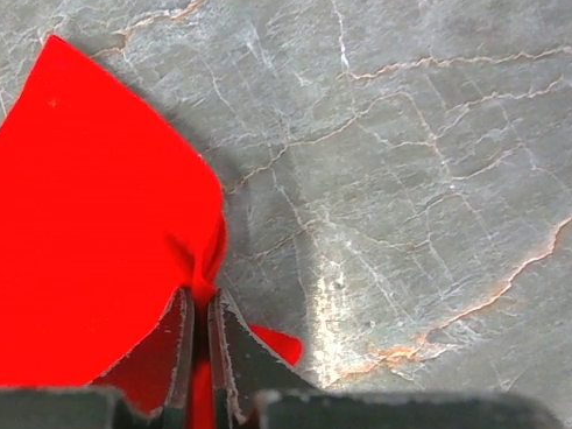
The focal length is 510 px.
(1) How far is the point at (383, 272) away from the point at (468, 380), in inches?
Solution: 1.7 in
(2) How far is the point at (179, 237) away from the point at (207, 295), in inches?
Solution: 1.0 in
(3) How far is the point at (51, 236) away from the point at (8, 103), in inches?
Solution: 1.8 in
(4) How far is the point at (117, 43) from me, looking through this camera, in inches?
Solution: 6.1 in
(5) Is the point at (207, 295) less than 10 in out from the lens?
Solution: yes
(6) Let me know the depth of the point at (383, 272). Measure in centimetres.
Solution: 16.0 cm
